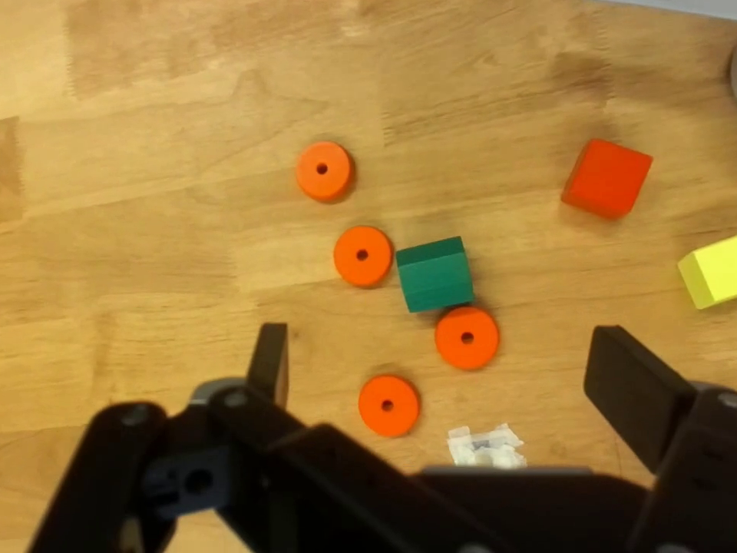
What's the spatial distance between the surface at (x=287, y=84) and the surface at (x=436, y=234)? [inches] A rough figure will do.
Straight line: 5 in.
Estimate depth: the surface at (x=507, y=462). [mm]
Depth: 338 mm.
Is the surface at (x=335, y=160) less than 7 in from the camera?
no
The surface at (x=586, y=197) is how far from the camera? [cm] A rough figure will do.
Around 31 cm.
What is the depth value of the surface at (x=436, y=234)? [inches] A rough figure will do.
Around 14 in.
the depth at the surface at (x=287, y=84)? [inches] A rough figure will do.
Approximately 15 in.
